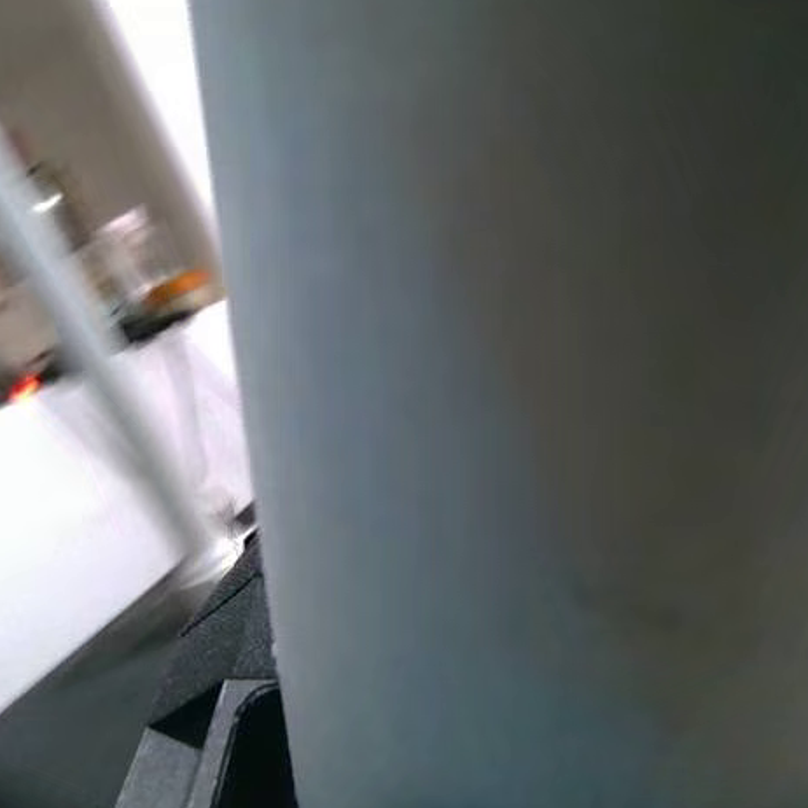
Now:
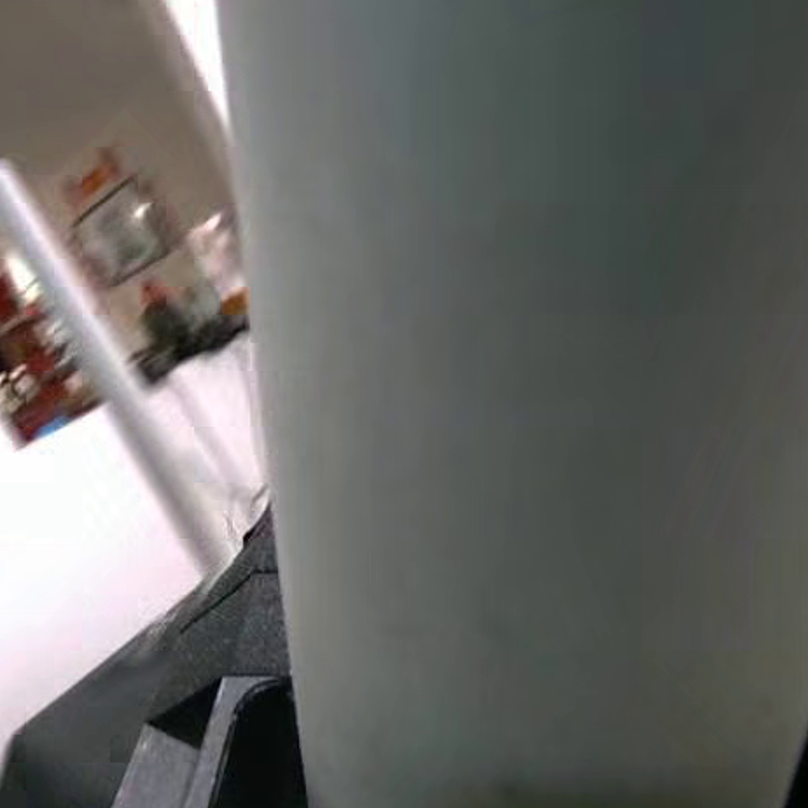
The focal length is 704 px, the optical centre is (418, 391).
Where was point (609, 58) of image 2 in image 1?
out of view
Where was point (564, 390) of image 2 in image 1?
out of view
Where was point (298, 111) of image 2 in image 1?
out of view
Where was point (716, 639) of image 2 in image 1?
out of view
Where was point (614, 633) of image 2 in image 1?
out of view
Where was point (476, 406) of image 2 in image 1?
out of view
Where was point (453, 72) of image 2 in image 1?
out of view
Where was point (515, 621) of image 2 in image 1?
out of view
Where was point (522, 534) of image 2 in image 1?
out of view
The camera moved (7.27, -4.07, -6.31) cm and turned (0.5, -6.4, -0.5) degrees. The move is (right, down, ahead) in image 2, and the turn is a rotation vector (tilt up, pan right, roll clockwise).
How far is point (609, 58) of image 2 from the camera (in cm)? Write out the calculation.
Match in image 1: out of view, so can't triangulate
Estimated depth ≈ 3.8 cm
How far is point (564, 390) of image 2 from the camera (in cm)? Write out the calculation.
Match in image 1: out of view, so can't triangulate
Estimated depth ≈ 4.5 cm
